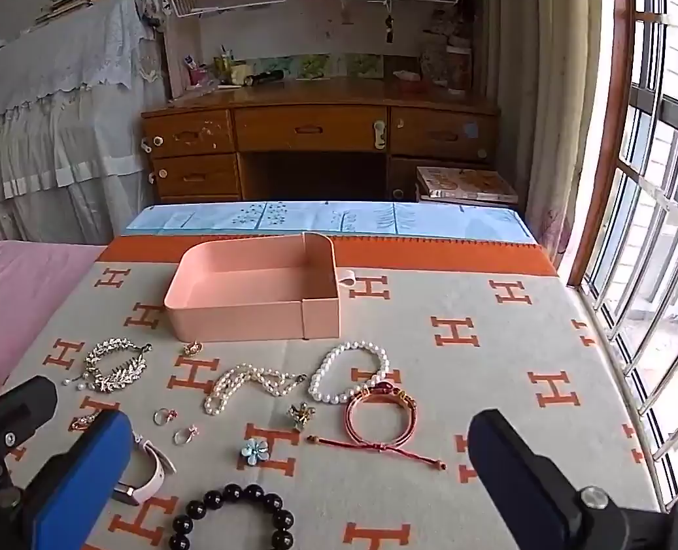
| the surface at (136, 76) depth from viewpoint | 121.5 centimeters. |
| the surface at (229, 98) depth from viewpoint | 122.5 centimeters. |
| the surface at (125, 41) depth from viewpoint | 112.4 centimeters. |
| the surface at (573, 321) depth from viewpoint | 40.4 centimeters. |
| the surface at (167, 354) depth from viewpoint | 37.3 centimeters. |
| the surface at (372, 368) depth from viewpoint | 36.1 centimeters. |
